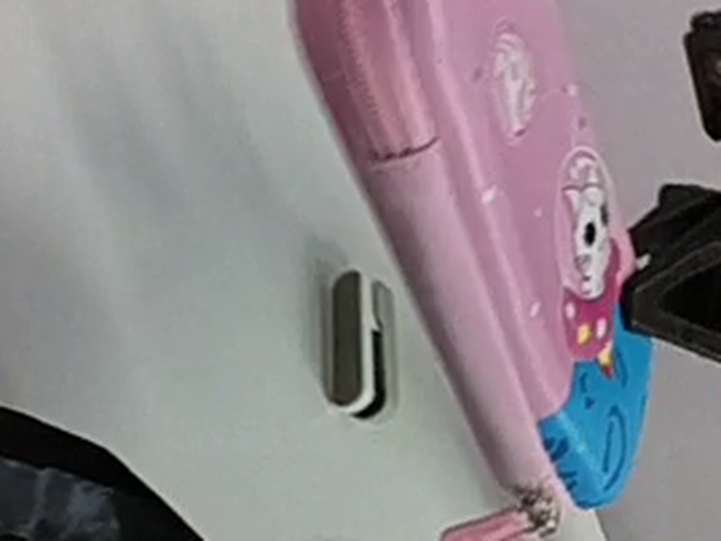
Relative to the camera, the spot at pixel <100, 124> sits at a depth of 53.3 cm.
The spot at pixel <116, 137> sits 53.7 cm from the camera.
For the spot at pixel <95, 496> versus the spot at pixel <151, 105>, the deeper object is the spot at pixel <151, 105>.
